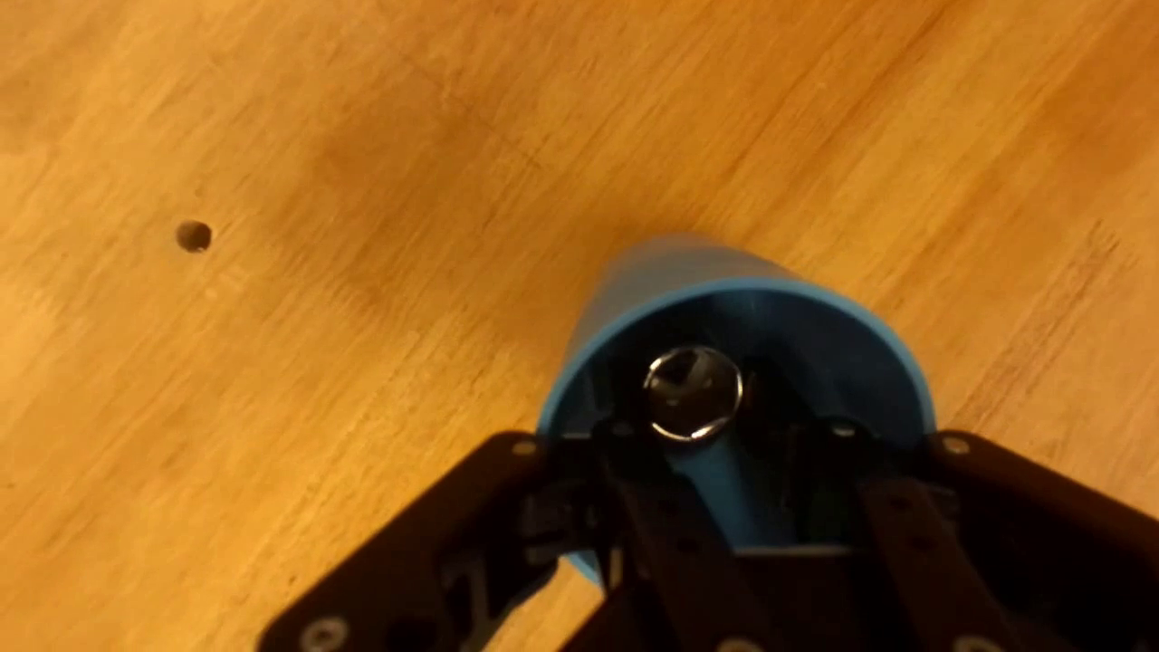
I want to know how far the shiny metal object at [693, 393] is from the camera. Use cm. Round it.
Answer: 18
